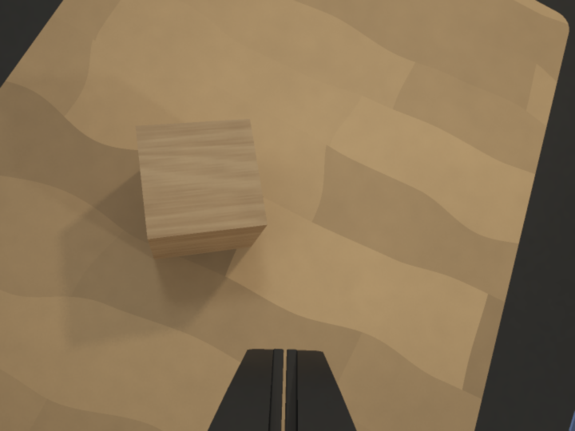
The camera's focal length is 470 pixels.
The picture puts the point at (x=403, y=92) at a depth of 281 millimetres.
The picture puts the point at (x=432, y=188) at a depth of 268 millimetres.
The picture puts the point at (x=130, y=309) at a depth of 217 millimetres.
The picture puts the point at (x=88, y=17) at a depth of 249 millimetres.
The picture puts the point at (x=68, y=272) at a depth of 215 millimetres.
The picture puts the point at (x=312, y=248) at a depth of 243 millimetres.
